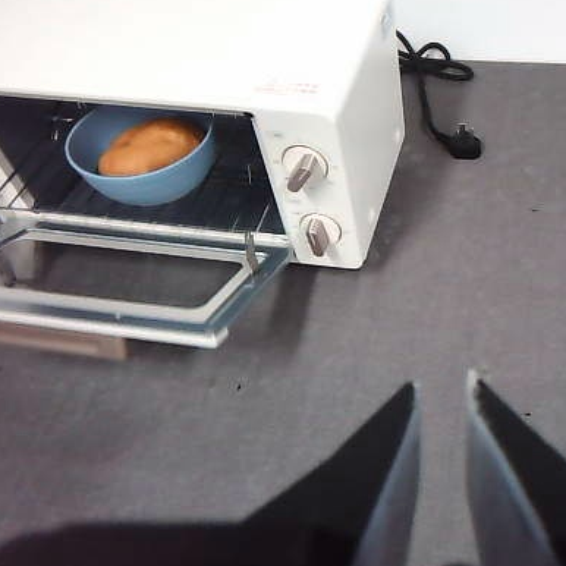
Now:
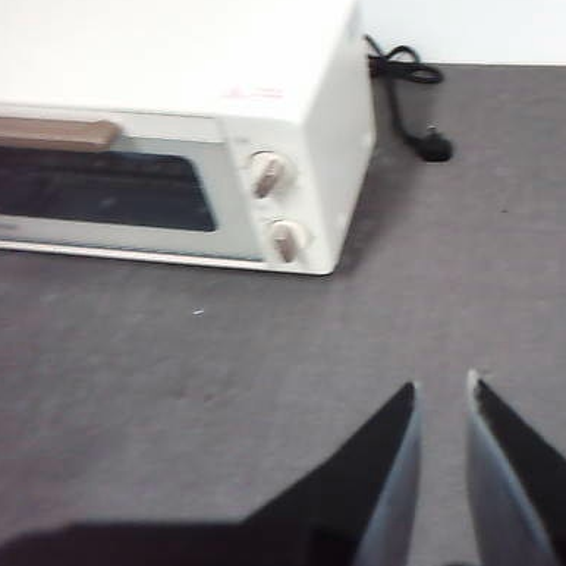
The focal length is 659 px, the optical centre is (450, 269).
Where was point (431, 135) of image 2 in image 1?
[461, 133]
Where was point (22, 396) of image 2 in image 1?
[57, 382]
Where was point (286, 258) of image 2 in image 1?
[317, 252]
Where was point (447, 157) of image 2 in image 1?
[478, 155]
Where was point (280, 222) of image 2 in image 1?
[312, 216]
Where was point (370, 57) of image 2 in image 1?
[400, 54]
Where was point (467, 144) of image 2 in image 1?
[497, 142]
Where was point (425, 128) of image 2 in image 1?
[456, 125]
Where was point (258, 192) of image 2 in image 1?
[291, 186]
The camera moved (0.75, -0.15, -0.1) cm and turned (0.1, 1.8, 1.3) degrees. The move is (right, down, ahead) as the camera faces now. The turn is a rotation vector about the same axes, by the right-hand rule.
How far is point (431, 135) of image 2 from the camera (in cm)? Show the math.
Match in image 1: (461, 133)
Lens distortion: small
With the camera's turn undone = (461, 133) rotated by (-0.1, -1.8, -1.3) degrees = (437, 134)
Disparity in x = 437 - 431 = 6 px, too small to triangulate
Depth by eye ≈ 76.9 cm
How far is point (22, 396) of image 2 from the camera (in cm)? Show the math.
Match in image 1: (57, 382)
Lens distortion: small
With the camera's turn undone = (57, 382) rotated by (-0.1, -1.8, -1.3) degrees = (31, 395)
Disparity in x = 31 - 22 = 9 px, too small to triangulate
Depth by eye ≈ 55.9 cm
